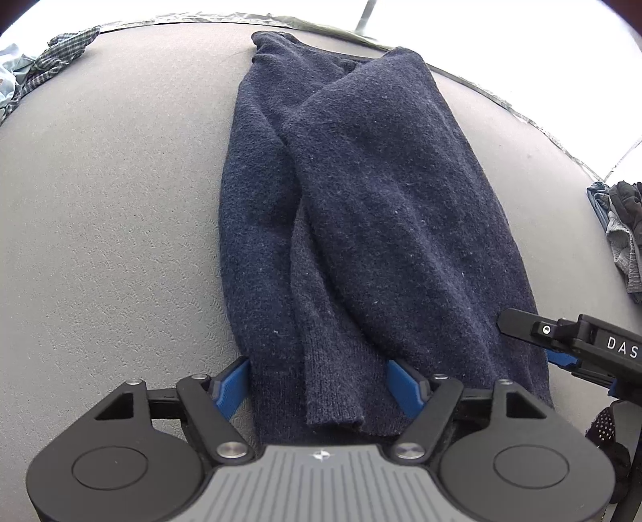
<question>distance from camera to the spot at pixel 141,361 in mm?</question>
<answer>Approximately 147 mm</answer>
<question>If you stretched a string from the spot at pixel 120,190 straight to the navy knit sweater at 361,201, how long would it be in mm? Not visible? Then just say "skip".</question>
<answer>Approximately 180 mm</answer>
